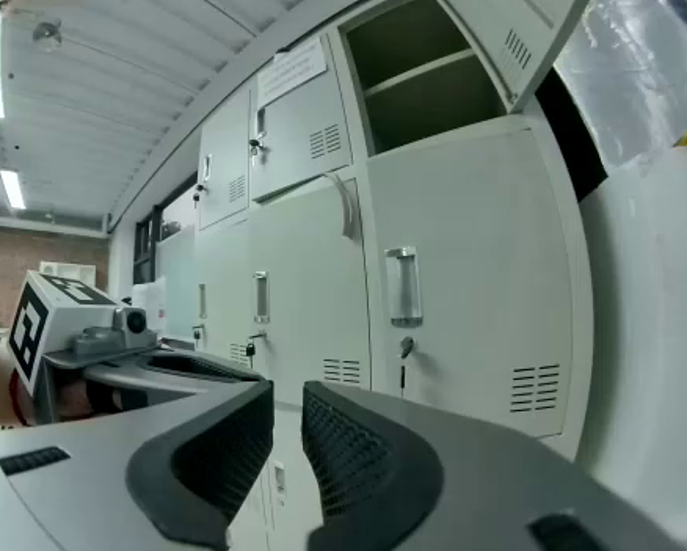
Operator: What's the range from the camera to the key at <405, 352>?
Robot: It's roughly 31.2 cm from the lens.
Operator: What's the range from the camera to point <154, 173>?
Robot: It's roughly 184.4 cm from the lens.
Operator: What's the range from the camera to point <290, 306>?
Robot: It's roughly 44.9 cm from the lens.
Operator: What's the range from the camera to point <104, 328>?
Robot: It's roughly 11.5 cm from the lens.
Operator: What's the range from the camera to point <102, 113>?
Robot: It's roughly 109.8 cm from the lens.
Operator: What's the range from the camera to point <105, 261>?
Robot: It's roughly 266.4 cm from the lens.
